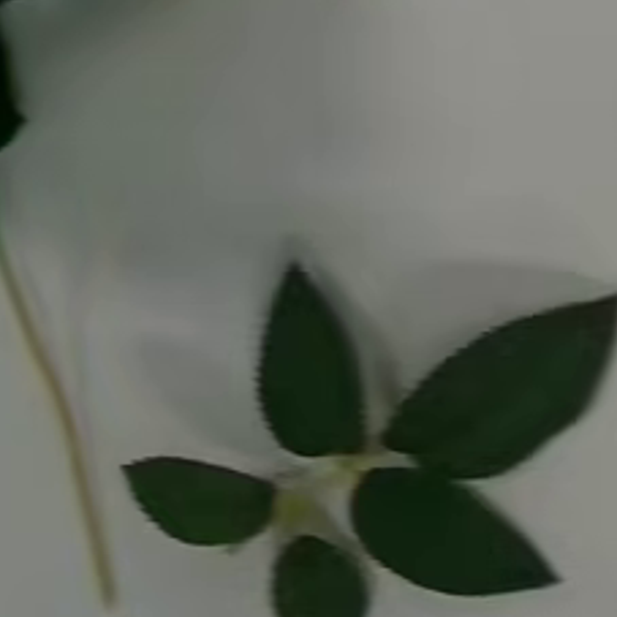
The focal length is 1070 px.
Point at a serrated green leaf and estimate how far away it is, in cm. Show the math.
Pixel: (430, 531)
Edge pixels: (356, 493), (543, 586)
Apparent size = √((543 − 356)² + (586 − 493)²) = 209 px
Actual size ≈ 5.8 cm
Depth = focal length × actual size / apparent size = 1070 × 5.8 / 209 = 29.7 cm
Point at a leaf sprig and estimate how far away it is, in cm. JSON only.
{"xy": [411, 496], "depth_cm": 29.7}
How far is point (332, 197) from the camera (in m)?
0.285
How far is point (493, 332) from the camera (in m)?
0.269
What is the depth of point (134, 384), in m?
0.334
